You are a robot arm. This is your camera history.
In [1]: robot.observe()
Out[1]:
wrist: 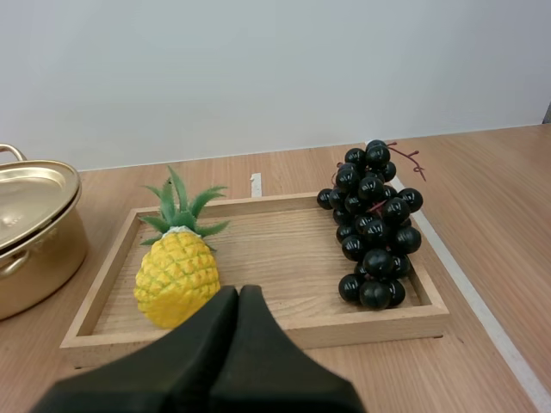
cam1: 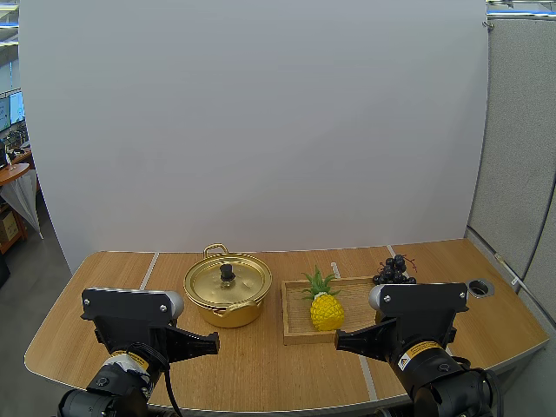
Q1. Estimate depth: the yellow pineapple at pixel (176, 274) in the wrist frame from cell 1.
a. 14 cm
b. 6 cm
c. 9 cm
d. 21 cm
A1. d.

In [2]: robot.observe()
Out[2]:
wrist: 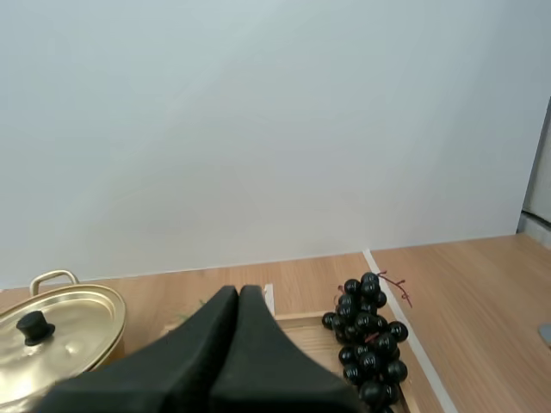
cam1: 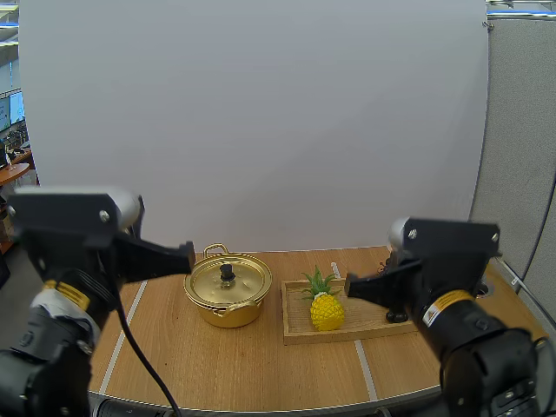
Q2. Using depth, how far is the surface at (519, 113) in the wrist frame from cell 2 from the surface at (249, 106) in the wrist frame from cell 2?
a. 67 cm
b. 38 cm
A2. b.

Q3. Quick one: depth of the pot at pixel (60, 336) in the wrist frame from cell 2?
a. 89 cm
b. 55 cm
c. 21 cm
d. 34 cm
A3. d.

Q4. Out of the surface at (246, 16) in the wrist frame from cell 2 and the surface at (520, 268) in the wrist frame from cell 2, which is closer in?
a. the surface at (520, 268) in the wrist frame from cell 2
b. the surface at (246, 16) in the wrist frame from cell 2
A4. b.

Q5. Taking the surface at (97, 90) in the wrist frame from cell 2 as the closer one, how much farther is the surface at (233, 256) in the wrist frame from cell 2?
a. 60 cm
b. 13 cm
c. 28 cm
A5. b.

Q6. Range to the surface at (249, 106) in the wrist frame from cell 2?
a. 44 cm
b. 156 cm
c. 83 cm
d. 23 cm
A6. a.

